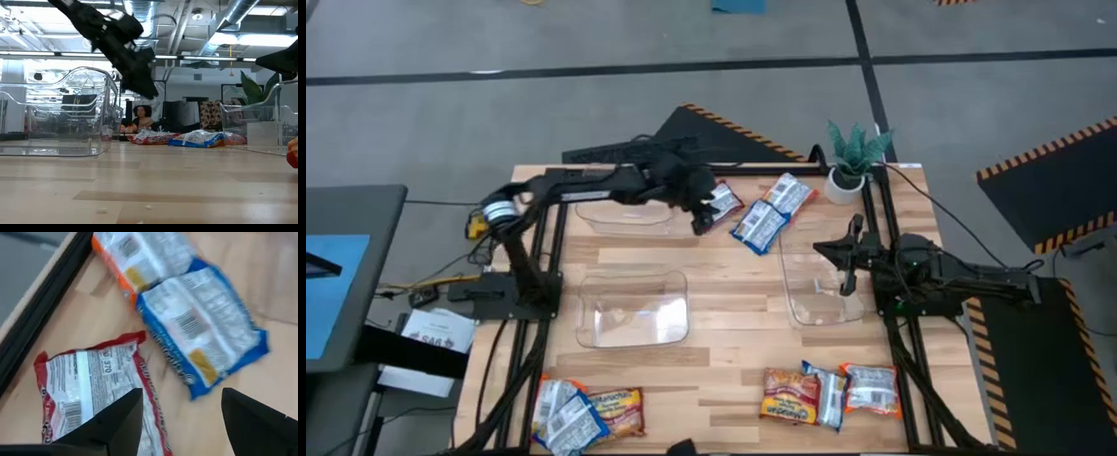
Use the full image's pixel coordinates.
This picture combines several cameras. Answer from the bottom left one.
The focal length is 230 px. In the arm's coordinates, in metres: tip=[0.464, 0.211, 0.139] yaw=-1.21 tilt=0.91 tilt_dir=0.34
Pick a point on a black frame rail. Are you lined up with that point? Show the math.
Black frame rail: pixel (18, 335)
Going straight down, the gripper lands at: (169, 450)
Offset right in the image ≈ -0.180 m
Offset up in the image ≈ 0.127 m
Image right, in the arm's axes = (cos(yaw), sin(yaw)) = (cos(-1.21), sin(-1.21)) = (0.353, -0.936)
Image up, in the arm's axes = (-sin(yaw), cos(yaw)) = (0.936, 0.353)
Move = offset right · image right + offset up · image up = -0.180 · (0.353, -0.936) + 0.127 · (0.936, 0.353) = (0.055, 0.213) m
Goal = tip + move = (0.464, 0.211) + (0.055, 0.213) = (0.519, 0.424) m
Distance to move = √(0.055² + 0.213²) = 0.220 m
Lined up (within 0.02 m)? 0.220 ≥ 0.02, so no
